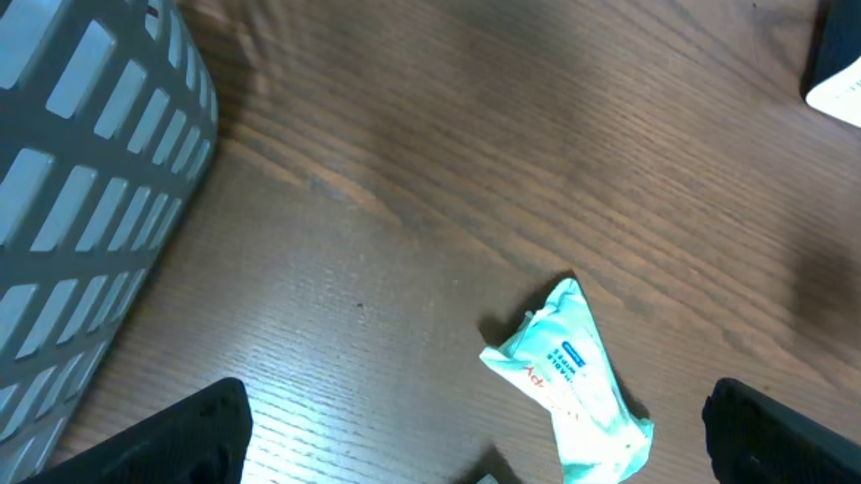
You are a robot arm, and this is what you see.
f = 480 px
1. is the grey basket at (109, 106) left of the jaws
yes
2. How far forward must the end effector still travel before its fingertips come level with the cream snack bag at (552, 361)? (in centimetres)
14.6 centimetres
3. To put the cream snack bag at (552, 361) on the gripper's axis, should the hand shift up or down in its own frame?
down
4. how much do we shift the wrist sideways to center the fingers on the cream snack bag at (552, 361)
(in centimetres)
4.6 centimetres right
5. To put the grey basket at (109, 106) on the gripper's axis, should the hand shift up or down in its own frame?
up
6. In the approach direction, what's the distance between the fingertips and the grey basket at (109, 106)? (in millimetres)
66 millimetres
